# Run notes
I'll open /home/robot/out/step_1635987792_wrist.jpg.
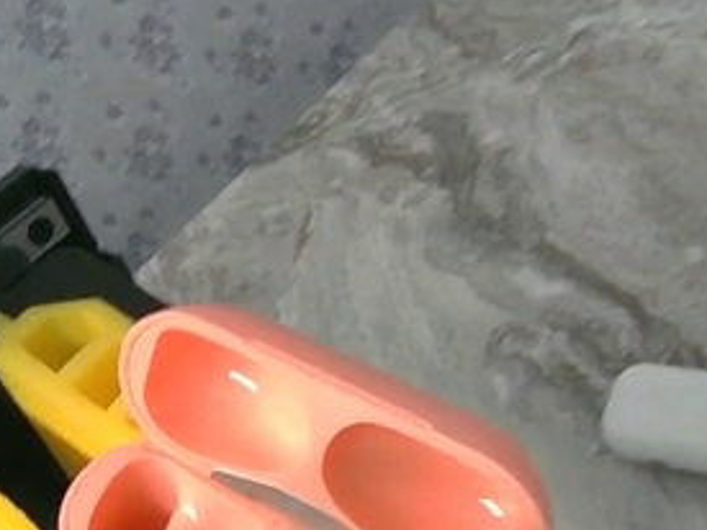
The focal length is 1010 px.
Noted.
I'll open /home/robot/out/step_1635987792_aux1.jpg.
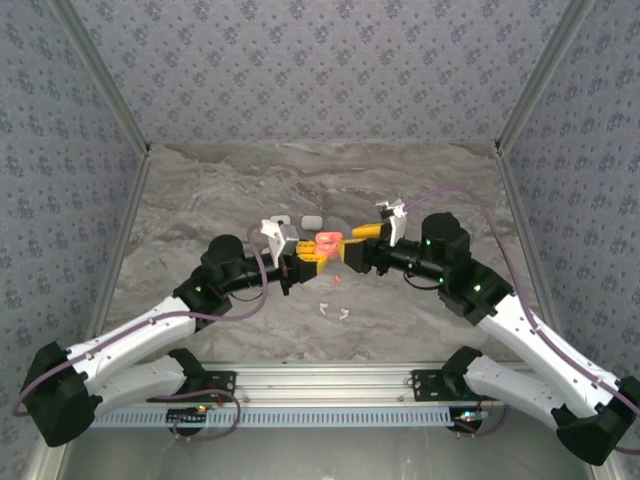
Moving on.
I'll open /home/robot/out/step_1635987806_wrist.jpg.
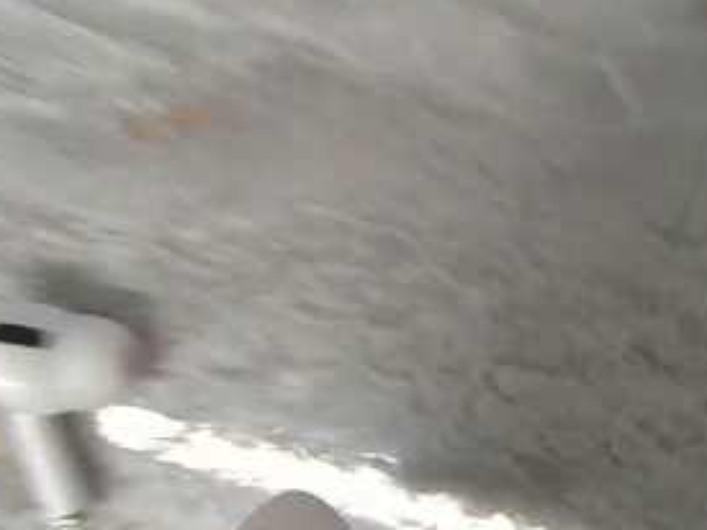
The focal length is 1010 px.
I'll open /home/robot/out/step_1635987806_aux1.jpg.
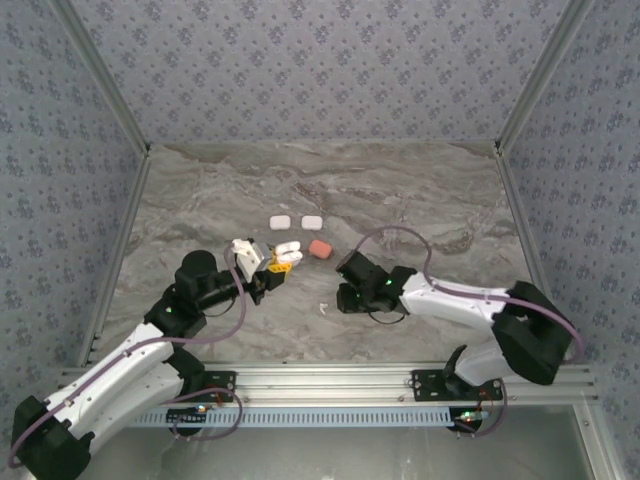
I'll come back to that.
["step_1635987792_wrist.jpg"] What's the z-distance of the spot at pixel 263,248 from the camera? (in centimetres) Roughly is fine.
68
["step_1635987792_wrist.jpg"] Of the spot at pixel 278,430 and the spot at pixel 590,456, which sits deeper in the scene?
spot at pixel 590,456
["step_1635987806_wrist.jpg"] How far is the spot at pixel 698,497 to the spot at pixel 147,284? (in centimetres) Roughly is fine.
8
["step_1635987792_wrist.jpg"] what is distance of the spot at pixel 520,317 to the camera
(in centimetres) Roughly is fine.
53
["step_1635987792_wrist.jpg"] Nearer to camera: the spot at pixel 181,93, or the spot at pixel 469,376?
spot at pixel 469,376
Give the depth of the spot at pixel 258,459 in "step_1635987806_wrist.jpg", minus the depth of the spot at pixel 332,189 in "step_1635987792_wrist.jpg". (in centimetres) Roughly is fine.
-55
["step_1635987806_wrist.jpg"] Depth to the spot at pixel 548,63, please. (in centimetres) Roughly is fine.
12
